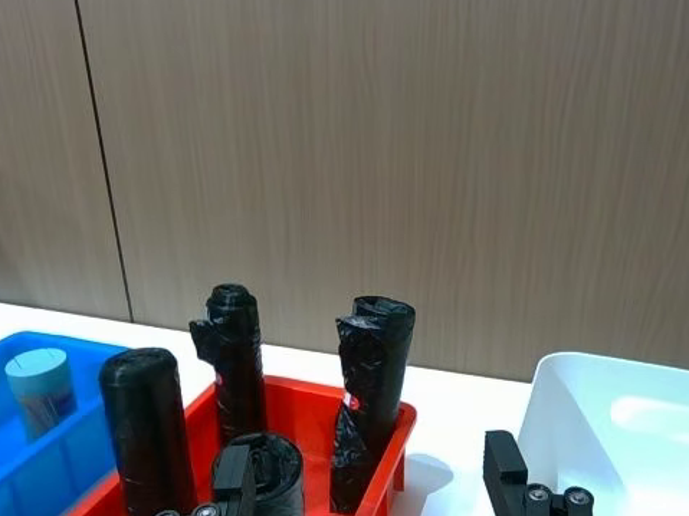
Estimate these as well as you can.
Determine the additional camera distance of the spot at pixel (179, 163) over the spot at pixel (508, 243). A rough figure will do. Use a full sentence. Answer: The spot at pixel (179, 163) is farther from the camera than the spot at pixel (508, 243) by 0.09 metres.
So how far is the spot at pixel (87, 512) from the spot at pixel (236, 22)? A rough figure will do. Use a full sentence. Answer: The spot at pixel (87, 512) and the spot at pixel (236, 22) are 0.47 metres apart.
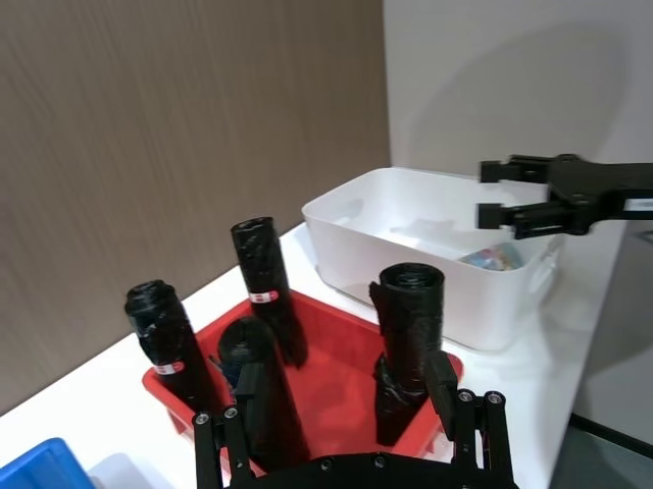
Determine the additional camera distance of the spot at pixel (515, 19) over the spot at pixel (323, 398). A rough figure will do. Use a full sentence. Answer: The spot at pixel (515, 19) is farther from the camera than the spot at pixel (323, 398) by 0.30 metres.
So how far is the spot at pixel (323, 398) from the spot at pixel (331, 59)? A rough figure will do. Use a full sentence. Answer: The spot at pixel (323, 398) and the spot at pixel (331, 59) are 0.60 metres apart.
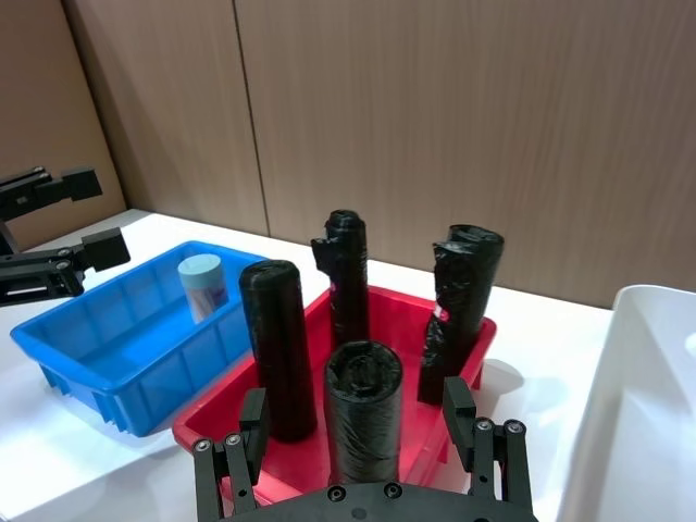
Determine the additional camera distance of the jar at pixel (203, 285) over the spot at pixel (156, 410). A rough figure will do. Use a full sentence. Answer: The jar at pixel (203, 285) is farther from the camera than the spot at pixel (156, 410) by 0.10 metres.
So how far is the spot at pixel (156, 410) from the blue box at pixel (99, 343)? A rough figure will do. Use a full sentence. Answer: The spot at pixel (156, 410) and the blue box at pixel (99, 343) are 0.16 metres apart.
